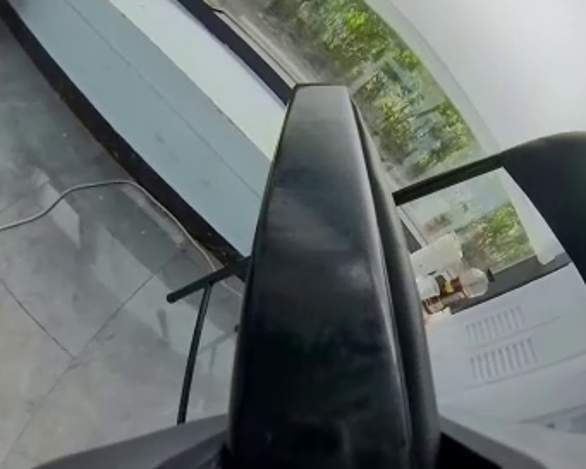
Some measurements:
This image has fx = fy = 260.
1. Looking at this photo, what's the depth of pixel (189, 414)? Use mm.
I'd say 508 mm.
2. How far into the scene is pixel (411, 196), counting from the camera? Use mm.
334 mm.
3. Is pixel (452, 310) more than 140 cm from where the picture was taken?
no
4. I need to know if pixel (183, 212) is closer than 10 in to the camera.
no
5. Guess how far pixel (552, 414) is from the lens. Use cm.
18.9 cm or so.
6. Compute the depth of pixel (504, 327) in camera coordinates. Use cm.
Looks like 34.7 cm.
